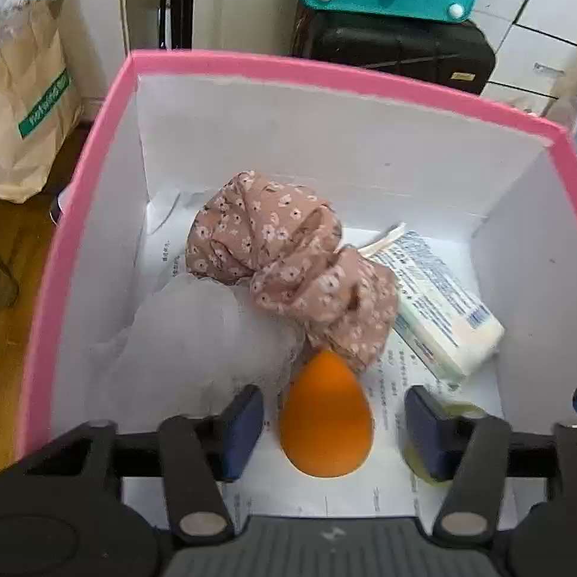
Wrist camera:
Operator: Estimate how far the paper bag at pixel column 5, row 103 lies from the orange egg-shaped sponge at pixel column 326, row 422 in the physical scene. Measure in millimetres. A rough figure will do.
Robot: 816
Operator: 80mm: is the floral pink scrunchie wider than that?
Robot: No.
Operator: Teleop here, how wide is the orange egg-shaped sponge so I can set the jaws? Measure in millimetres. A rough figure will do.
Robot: 39
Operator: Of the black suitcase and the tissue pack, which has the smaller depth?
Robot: tissue pack
